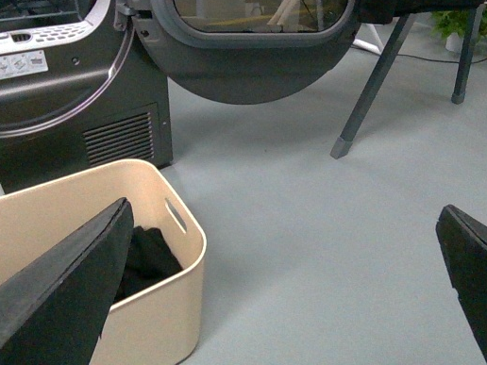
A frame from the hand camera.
How far must I translate sideways so my jaws align with the beige hamper @ (148, 304)? Measure in m. Leave out the unit. Count right as positive.
Answer:
-0.121
Robot, how far forward along the tool axis is the beige hamper @ (148, 304) from your fingertips? Measure in m. Leave out the unit.
Answer:
0.202
